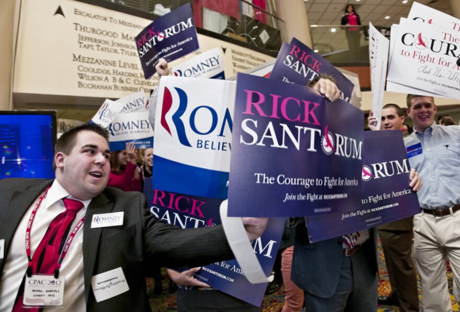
The red necktie at (x=50, y=247) appears at a camera distance of 1045 mm.
Measured from the camera, the lanyard at (x=29, y=237) is 1061 mm away.
The segment joining the red necktie at (x=50, y=247) and the lanyard at (x=29, y=237) has a length of 81 mm.
